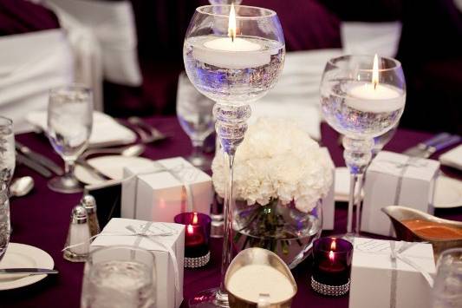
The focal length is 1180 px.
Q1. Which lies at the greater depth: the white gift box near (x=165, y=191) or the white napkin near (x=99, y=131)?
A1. It's the white napkin.

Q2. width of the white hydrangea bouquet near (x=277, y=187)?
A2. About 0.17 metres across.

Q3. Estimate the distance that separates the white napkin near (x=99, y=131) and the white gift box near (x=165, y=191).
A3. 0.49 metres

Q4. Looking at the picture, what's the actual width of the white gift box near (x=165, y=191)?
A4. Something like 0.09 metres.

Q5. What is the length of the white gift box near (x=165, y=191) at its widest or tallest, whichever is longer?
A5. Looks like 0.13 metres.

